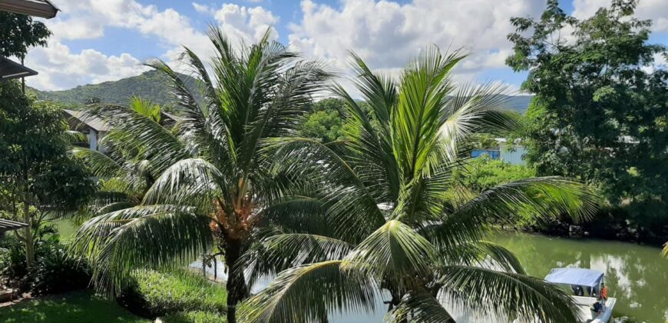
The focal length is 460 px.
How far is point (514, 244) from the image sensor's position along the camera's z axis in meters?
18.6

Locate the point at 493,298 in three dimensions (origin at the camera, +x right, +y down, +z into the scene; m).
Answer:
(1.40, 1.19, 4.01)

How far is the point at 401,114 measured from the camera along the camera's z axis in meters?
4.46

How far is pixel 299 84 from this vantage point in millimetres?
6176

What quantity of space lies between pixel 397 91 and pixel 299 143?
132cm

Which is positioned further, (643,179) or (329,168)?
(643,179)

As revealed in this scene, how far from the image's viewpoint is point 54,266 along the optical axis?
8125 millimetres

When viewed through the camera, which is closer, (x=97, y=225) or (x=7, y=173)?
(x=97, y=225)

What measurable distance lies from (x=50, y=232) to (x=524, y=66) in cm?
1661

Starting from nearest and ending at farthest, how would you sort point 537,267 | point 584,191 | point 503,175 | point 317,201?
point 584,191, point 317,201, point 537,267, point 503,175

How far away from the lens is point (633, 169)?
58.5 ft

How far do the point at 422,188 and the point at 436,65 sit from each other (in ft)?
4.12

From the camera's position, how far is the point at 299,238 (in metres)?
4.73

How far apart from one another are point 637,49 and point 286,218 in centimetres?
1596

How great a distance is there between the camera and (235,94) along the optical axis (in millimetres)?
6047

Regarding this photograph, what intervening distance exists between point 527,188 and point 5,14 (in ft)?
28.5

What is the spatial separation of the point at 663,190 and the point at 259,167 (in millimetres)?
16341

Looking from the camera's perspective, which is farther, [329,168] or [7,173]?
[7,173]

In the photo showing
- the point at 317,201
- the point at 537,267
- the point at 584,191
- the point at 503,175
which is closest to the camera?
the point at 584,191

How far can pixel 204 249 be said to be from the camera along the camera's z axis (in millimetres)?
6004

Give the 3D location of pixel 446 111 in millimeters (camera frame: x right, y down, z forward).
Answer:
(1249, -559, 5078)

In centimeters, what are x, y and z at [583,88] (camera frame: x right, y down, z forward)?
(923, -272, 1694)

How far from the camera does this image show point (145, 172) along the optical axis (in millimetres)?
8242
